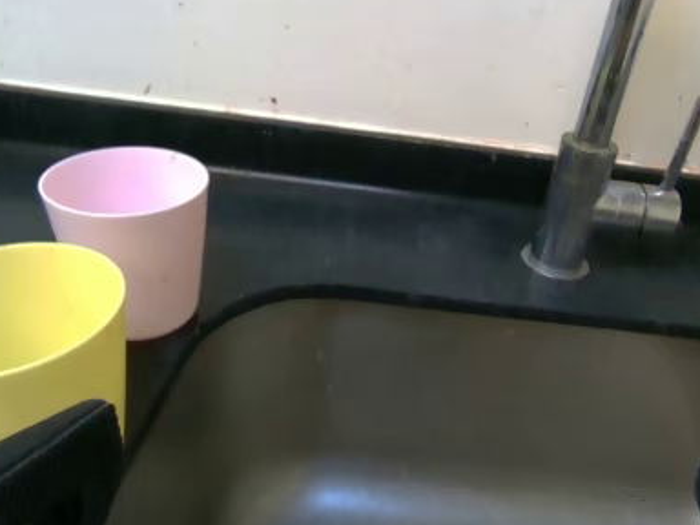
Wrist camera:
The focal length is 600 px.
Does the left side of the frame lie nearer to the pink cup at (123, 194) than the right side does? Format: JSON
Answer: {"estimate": "yes"}
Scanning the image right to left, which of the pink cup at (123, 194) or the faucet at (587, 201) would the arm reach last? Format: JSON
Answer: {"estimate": "the pink cup"}
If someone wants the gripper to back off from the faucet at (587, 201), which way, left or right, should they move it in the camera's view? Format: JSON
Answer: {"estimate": "left"}
